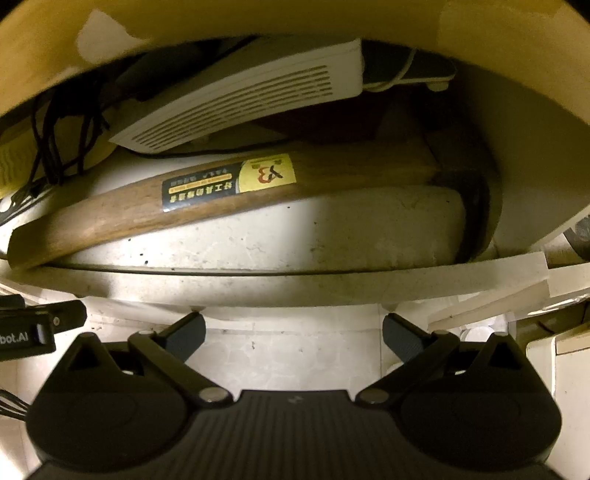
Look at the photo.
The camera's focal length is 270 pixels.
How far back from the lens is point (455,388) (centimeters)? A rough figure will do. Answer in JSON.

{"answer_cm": 5}

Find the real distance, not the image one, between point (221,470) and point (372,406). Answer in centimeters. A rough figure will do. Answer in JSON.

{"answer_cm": 4}

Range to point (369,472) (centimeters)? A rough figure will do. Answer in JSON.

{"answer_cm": 3}

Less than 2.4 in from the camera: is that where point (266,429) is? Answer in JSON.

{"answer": true}

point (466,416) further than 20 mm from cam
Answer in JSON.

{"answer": true}

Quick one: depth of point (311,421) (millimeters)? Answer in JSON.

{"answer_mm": 48}

